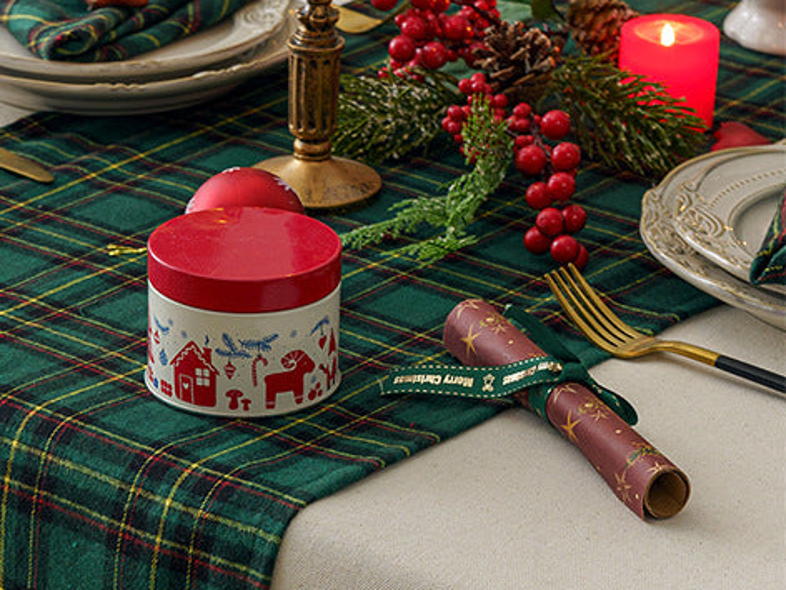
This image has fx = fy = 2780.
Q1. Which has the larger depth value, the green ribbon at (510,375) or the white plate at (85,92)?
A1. The white plate is further.

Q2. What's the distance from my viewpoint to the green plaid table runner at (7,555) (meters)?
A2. The green plaid table runner at (7,555) sits about 1.51 meters away.

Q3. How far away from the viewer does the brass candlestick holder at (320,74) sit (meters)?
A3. Maybe 1.70 meters.

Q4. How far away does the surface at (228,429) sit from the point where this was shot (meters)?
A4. Around 1.48 meters.

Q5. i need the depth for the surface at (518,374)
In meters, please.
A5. Somewhere near 1.49 meters.

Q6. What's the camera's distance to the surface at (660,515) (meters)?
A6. The camera is 1.42 meters from the surface at (660,515).

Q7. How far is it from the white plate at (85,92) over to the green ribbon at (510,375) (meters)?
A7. Straight line: 0.44 meters.

